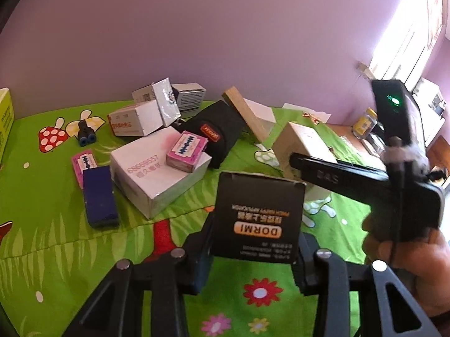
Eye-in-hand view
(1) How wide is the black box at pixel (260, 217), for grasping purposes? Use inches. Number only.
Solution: 1.6
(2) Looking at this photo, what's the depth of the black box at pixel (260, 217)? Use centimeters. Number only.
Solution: 8.6
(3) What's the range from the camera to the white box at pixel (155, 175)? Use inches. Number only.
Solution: 6.1
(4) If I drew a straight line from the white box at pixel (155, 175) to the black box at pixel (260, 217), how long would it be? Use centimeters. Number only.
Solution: 11.4
